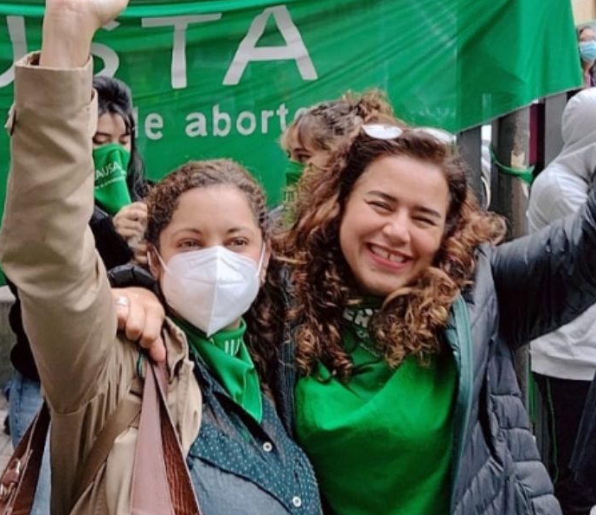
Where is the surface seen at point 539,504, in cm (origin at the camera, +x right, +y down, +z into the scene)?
(45, 46, 167)

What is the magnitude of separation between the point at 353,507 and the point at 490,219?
2.14 feet

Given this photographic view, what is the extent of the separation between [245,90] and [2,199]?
1.07 m

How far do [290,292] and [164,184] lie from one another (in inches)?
13.3

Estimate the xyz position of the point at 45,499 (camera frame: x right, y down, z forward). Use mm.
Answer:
(-645, 618, 2238)

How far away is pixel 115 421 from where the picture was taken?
1414 mm

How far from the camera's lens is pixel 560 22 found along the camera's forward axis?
303 cm

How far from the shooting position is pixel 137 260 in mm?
1783

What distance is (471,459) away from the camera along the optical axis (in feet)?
5.27

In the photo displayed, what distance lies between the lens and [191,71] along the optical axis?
3.54 meters

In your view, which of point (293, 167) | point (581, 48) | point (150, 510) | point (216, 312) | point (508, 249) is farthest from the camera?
point (581, 48)

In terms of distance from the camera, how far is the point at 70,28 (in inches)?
53.2

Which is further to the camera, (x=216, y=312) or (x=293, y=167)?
(x=293, y=167)

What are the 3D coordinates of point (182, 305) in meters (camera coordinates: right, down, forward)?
(-0.21, 0.09, 1.60)

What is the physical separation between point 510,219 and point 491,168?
0.88ft

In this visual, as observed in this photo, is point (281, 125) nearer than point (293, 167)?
No

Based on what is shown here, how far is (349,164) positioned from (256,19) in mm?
1812

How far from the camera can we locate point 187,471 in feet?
4.42

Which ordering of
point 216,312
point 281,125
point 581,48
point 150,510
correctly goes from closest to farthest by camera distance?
1. point 150,510
2. point 216,312
3. point 281,125
4. point 581,48

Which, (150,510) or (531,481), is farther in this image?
(531,481)

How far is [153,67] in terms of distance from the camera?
3.56m

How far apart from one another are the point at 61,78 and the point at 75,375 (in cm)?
44

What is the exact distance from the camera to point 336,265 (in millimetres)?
1816
